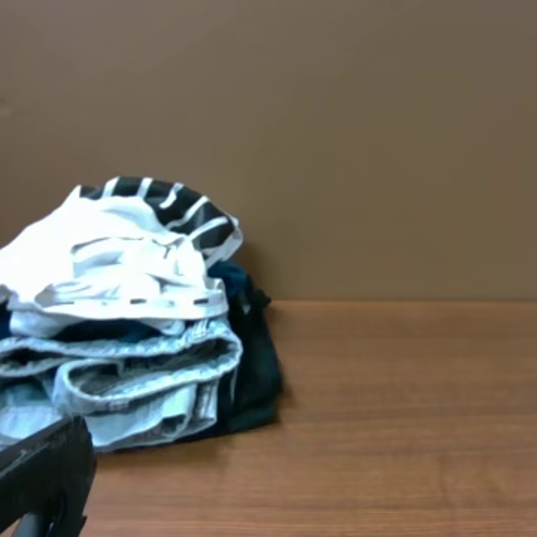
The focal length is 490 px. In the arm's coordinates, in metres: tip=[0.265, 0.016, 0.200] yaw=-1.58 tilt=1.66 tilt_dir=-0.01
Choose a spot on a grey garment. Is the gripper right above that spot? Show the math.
Grey garment: at (140, 387)
Where the gripper would land: below the image
Offset right in the image ≈ -0.145 m
Offset up in the image ≈ 0.237 m
Image right, in the arm's axes = (cos(yaw), sin(yaw)) = (cos(-1.58), sin(-1.58)) = (-0.009, -1.000)
Image up, in the arm's axes = (-sin(yaw), cos(yaw)) = (1.000, -0.009)
Move = offset right × image right + offset up × image up = -0.145 × (-0.009, -1.000) + 0.237 × (1.000, -0.009) = (0.238, 0.143) m
Goal = tip + move = (0.265, 0.016) + (0.238, 0.143) = (0.503, 0.159) m
Distance to move = √(0.238² + 0.143²) = 0.278 m
Lined up (within 0.02 m)? 0.278 ≥ 0.02, so no
